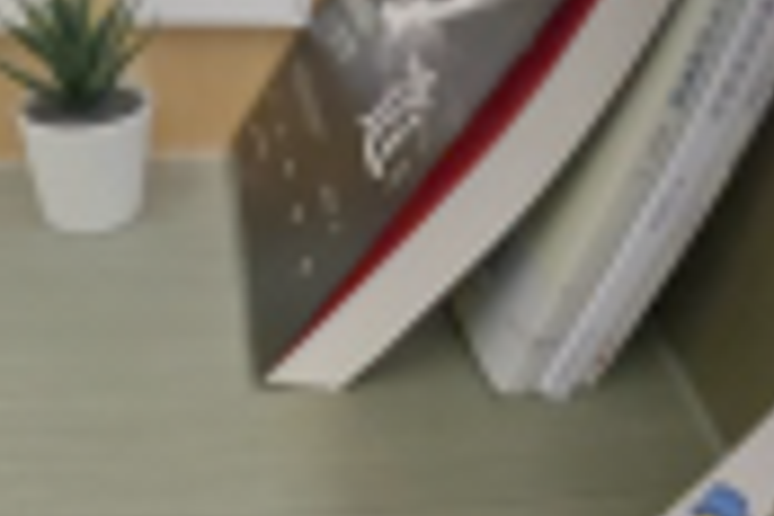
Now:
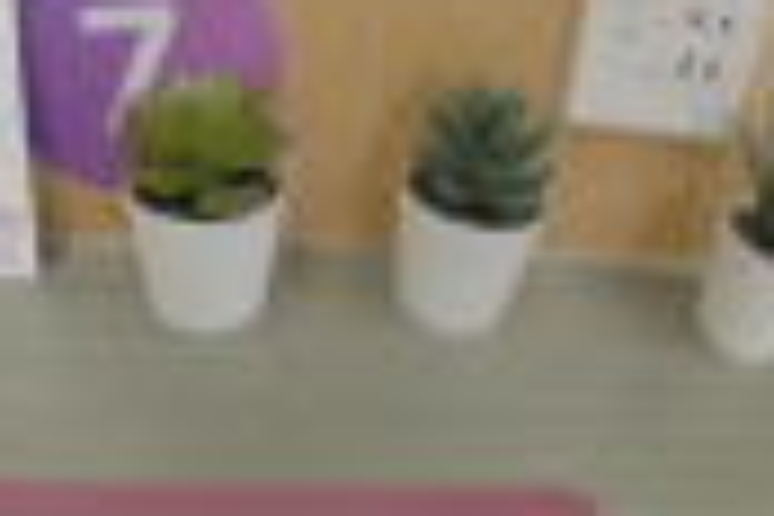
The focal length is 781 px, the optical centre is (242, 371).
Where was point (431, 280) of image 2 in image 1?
out of view
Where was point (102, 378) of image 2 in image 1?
out of view
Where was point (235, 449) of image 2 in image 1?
out of view
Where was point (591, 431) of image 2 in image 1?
out of view
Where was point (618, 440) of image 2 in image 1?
out of view
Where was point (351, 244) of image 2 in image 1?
out of view
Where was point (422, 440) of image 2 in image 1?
out of view
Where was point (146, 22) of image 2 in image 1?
out of view
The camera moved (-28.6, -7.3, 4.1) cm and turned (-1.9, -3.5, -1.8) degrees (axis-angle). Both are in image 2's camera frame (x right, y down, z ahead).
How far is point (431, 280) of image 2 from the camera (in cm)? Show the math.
In image 1: out of view, so can't triangulate
Depth ≈ 29.9 cm
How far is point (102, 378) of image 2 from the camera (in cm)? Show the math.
In image 1: out of view, so can't triangulate
Depth ≈ 29.8 cm
